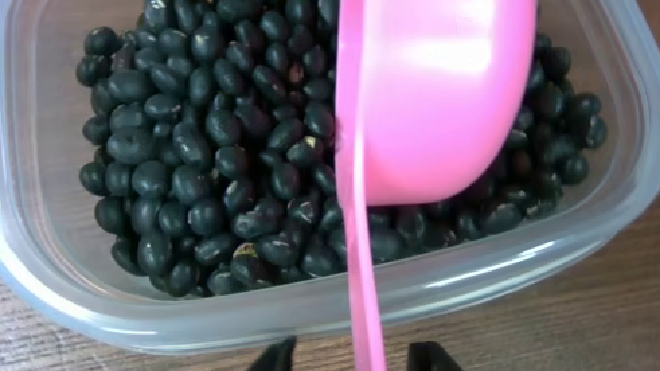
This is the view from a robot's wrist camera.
distance from camera to the surface at (78, 268) (centimetres) = 9.1
the surface at (319, 145) camera depth (centimetres) = 12.6
depth reading for the surface at (180, 166) (centimetres) = 11.3
